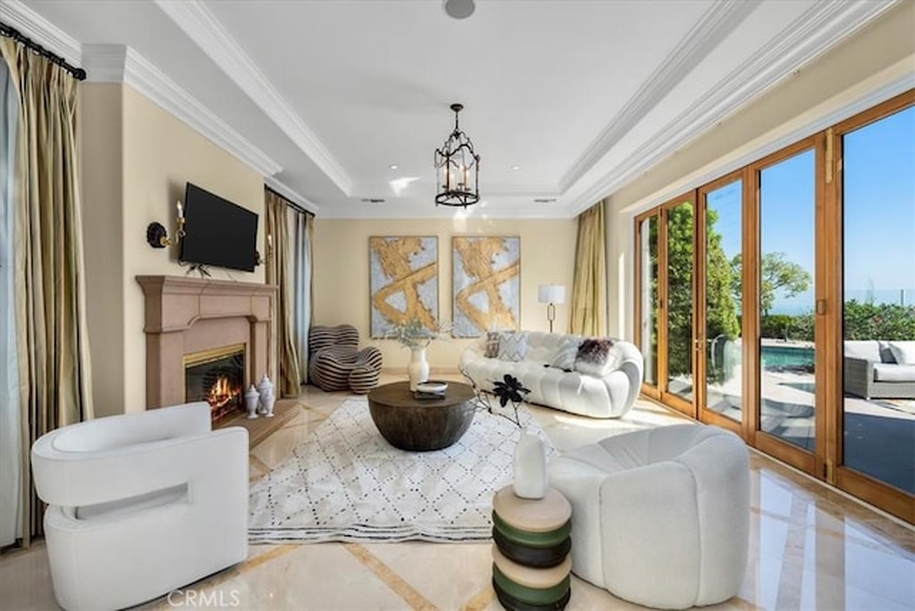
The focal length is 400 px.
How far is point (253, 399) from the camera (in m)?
3.978
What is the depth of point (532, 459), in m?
1.680
